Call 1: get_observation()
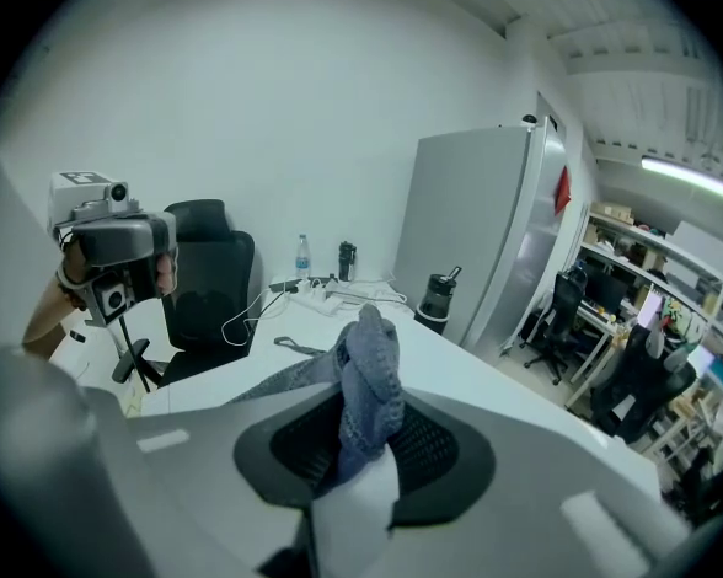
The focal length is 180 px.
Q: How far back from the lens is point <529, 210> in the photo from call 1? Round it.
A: 14in, roughly.
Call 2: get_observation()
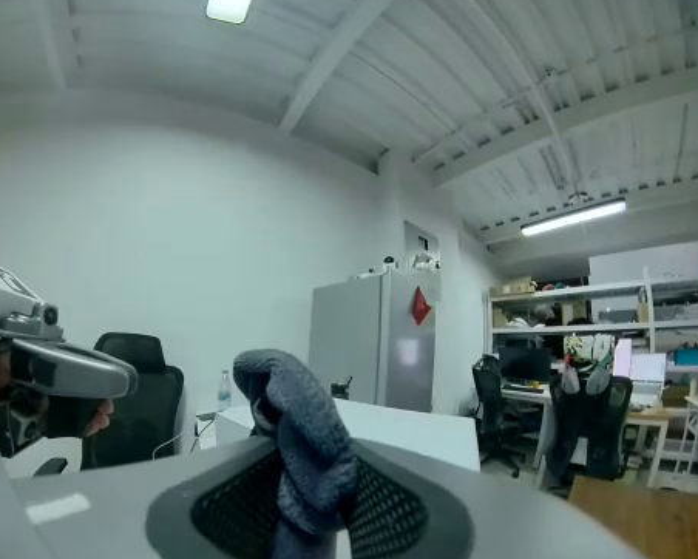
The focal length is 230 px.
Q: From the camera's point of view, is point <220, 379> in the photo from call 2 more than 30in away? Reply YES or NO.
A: YES
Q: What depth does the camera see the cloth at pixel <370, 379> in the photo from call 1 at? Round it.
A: Somewhere near 3in.
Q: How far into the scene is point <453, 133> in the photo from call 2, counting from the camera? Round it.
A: 73in or so.
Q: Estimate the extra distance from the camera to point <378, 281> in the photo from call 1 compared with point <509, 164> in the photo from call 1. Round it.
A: 26in.
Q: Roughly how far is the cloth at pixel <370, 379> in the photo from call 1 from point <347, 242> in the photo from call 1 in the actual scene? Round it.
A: Estimated: 35in.
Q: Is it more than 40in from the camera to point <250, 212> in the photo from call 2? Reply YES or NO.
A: YES
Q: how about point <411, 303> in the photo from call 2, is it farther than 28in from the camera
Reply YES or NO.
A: YES
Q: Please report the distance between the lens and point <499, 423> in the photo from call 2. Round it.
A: It's 67in away.
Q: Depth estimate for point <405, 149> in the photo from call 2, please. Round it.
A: Roughly 83in.
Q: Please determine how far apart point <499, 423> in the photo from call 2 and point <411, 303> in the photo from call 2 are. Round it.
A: I get 65in.
